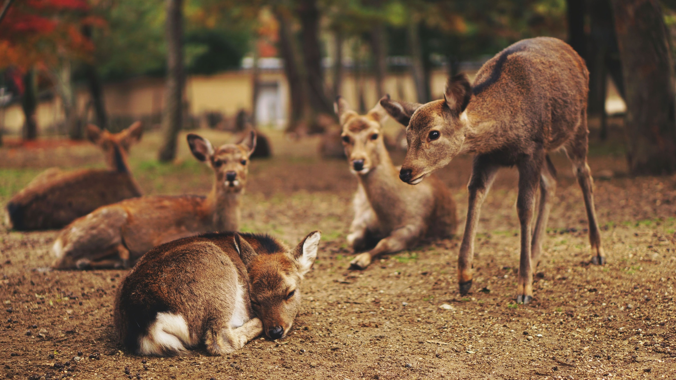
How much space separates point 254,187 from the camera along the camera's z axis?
10.9 metres

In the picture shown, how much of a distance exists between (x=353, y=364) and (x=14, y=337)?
7.66 ft

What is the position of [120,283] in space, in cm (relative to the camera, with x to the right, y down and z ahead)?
(-148, 64, 419)

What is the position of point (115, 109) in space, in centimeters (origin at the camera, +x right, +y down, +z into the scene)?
(-1352, -488, 3719)

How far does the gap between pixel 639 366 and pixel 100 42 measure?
71.8 feet

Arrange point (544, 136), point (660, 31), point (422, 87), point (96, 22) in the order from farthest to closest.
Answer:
1. point (422, 87)
2. point (96, 22)
3. point (660, 31)
4. point (544, 136)

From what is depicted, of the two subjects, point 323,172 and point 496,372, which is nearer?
point 496,372

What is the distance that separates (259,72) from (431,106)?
102 feet

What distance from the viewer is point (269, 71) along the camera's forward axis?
3669cm

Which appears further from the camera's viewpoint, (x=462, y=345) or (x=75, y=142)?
(x=75, y=142)

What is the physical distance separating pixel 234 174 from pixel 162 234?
0.95 meters

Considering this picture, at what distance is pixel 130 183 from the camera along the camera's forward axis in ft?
26.2

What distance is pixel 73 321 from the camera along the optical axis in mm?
4461

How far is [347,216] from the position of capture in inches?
334

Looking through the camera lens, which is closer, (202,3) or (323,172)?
(323,172)

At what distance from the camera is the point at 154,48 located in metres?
24.4

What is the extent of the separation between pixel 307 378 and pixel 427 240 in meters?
3.40

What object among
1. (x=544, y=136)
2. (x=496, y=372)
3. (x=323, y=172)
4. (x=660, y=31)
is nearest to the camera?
(x=496, y=372)

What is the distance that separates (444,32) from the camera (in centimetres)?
2720

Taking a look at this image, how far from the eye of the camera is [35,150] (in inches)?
655

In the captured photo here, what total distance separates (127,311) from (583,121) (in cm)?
397

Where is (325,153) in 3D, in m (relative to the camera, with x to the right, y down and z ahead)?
(-0.29, -0.86, 14.42)

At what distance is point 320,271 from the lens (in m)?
5.85
